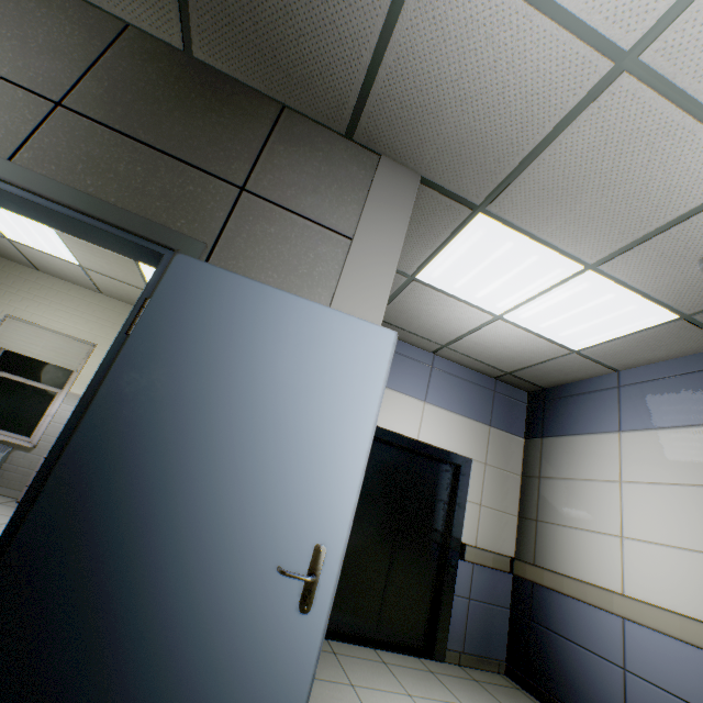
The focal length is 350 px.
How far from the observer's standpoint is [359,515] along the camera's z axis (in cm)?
394

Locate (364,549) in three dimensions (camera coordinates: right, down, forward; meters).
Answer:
(0.14, 2.17, 3.85)

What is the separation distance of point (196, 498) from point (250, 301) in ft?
2.72

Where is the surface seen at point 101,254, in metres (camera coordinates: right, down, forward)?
(-3.33, -1.30, 4.69)

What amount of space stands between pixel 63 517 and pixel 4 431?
593 centimetres

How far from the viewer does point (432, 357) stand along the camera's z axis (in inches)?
186

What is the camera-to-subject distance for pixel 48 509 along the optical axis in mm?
1188

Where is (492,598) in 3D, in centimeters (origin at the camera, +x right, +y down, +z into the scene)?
(162, 284, 404)

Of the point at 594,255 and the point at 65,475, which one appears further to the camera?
the point at 594,255

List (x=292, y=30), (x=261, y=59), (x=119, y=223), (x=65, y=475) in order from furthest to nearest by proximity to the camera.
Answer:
(x=261, y=59) → (x=292, y=30) → (x=119, y=223) → (x=65, y=475)

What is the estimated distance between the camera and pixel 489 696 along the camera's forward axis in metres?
3.17

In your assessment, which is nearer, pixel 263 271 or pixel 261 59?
pixel 263 271

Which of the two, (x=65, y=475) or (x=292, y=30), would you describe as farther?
(x=292, y=30)

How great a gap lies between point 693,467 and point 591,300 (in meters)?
1.63

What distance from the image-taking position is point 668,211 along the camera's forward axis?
2096mm

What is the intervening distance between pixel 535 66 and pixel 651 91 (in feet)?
1.76

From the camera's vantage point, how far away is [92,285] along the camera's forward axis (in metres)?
5.84

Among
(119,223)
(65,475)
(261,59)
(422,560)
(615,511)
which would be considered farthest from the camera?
(422,560)

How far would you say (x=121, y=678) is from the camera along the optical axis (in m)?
1.10

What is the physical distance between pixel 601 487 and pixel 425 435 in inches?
72.4

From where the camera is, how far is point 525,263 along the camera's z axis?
2783 mm

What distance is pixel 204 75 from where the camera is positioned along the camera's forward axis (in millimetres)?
2037

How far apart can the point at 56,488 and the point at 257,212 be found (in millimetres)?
1486
